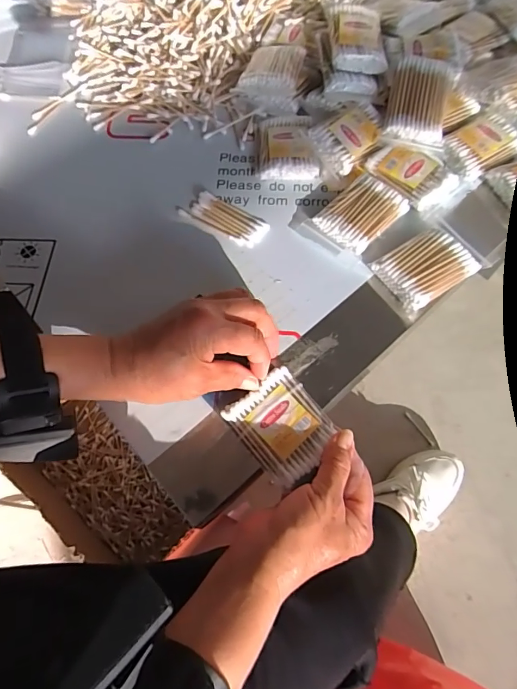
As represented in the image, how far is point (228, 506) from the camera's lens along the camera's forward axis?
31.3 cm

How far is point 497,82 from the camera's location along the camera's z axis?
431mm

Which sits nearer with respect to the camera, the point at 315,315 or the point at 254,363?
the point at 254,363

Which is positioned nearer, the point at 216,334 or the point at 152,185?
the point at 216,334

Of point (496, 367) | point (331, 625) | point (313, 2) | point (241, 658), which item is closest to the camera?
point (241, 658)

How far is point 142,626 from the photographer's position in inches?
8.69

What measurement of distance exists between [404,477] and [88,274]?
0.55m

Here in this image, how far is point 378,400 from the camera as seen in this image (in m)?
0.82

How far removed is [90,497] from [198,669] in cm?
56.8

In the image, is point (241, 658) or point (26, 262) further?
point (26, 262)

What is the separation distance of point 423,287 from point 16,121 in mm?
470

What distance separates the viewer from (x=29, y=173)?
458mm

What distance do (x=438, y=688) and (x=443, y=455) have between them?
33.3 centimetres

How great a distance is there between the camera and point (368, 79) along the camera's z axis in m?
0.44

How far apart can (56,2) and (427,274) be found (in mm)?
590

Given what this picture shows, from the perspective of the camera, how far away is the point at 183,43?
494 millimetres

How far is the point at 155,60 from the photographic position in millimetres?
465

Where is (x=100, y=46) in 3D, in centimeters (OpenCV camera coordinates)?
(-18.6, -35.0, 50.6)

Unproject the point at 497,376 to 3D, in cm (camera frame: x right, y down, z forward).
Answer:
(44.4, 5.9, 80.0)

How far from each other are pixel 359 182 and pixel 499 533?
0.64m

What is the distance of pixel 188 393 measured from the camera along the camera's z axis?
0.30 m

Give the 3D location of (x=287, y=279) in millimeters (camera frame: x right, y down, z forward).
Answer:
(26, -59, 389)

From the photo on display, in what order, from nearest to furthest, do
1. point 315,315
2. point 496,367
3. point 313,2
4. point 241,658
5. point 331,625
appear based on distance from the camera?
point 241,658, point 331,625, point 315,315, point 313,2, point 496,367
